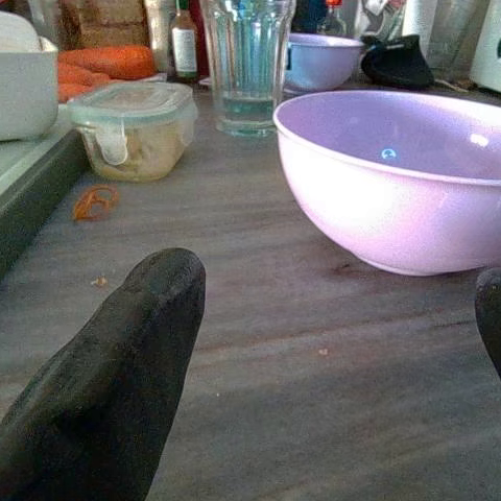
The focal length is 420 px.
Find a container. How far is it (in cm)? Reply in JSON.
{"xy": [134, 124], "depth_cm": 24.4}
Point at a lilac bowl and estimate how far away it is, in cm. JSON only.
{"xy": [428, 185], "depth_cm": 14.0}
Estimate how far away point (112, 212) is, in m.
0.234
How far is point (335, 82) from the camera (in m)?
0.528
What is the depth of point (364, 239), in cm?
17.0
